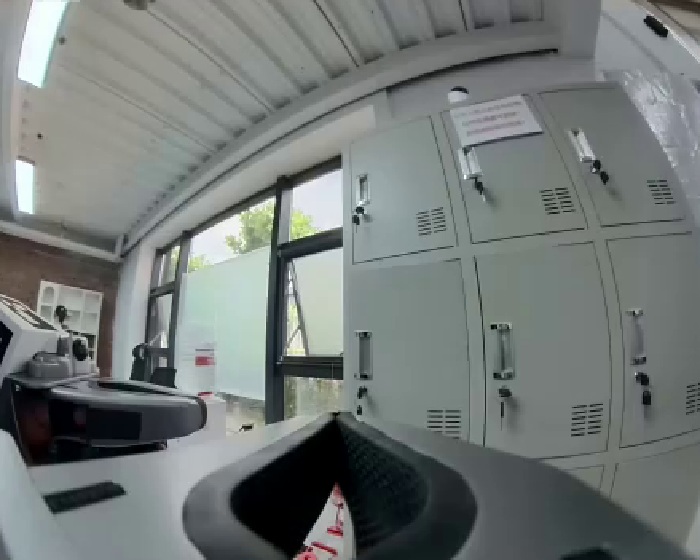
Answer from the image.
Operator: Which sits further from the lens, pixel (291, 406) or the paper notice at pixel (496, 120)?
Robot: Pixel (291, 406).
Operator: ok so pixel (287, 382) and pixel (279, 179), which one is further away from the camera in this shot
Robot: Pixel (279, 179).
Operator: What's the front-to-back distance from pixel (322, 402) to pixel (236, 228), relative to the camera?
Robot: ~0.75m.
Operator: Compute the depth of pixel (131, 284) in camera coordinates.
Robot: ~2.71m.
Operator: how far between the paper notice at pixel (496, 120) and pixel (322, 402)
Robot: ~1.69m.
Operator: How far is pixel (495, 303) from where the picture was taken?
Robot: ~0.45m.
Operator: How far apart are pixel (279, 179) and pixel (131, 284) in real space, point to point?
Robot: ~2.79m.
